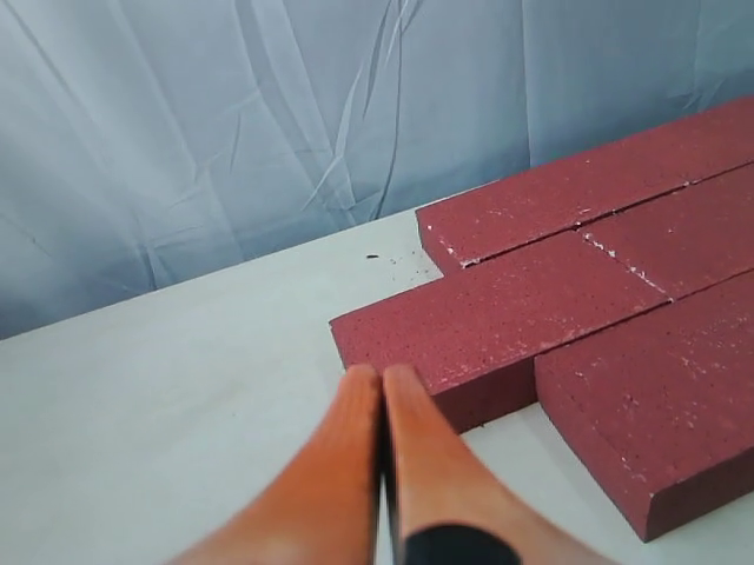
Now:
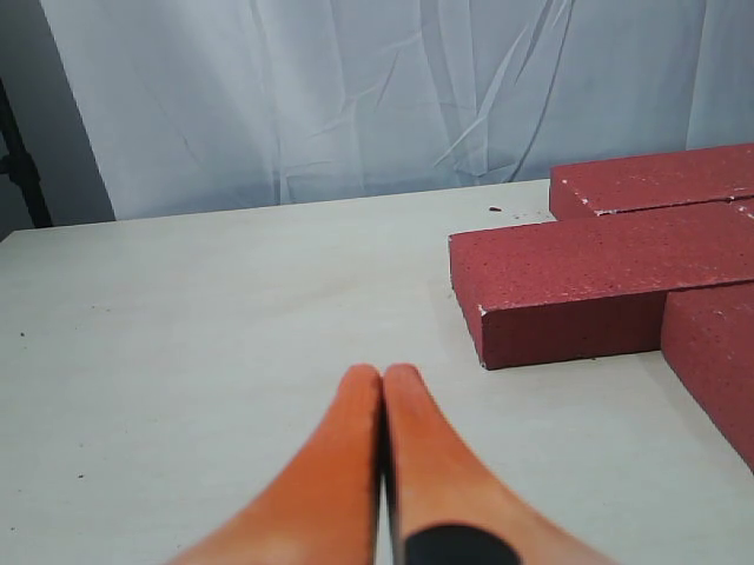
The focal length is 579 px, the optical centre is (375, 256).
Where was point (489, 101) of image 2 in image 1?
[343, 140]
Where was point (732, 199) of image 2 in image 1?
[578, 225]
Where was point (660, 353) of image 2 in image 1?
[539, 405]
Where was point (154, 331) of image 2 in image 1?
[41, 495]
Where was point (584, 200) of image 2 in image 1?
[450, 250]
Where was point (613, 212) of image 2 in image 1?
[477, 261]
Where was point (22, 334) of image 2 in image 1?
out of view
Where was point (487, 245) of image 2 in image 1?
[366, 328]
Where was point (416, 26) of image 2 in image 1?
[252, 83]
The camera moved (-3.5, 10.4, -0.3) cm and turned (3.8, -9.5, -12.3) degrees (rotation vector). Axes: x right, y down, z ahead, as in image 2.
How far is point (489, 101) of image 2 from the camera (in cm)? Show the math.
Match in image 1: (343, 140)
Lens distortion: small
With the camera's turn undone = (343, 140) rotated by (-3.8, 9.5, 12.3) degrees = (460, 185)
Shift in y = 185 - 101 = 84 px
Pixels from centre = 185 - 256 = -71 px
Depth = (focal length * move down - pixels from centre * move ahead) / shift = (579 * 10.4 - (-71) * (-0.3)) / 84 = (6021.6 - 21.3) / 84 = 6000.3 / 84 = 71.4 cm
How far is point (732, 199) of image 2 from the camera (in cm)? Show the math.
Match in image 1: (578, 225)
Lens distortion: small
With the camera's turn undone = (578, 225) rotated by (-3.8, 9.5, 12.3) degrees = (691, 321)
Shift in y = 321 - 199 = 122 px
Pixels from centre = 321 - 256 = 65 px
Depth = (focal length * move down - pixels from centre * move ahead) / shift = (579 * 10.4 - 65 * (-0.3)) / 122 = (6021.6 - (-19.5)) / 122 = 6041.1 / 122 = 49.5 cm
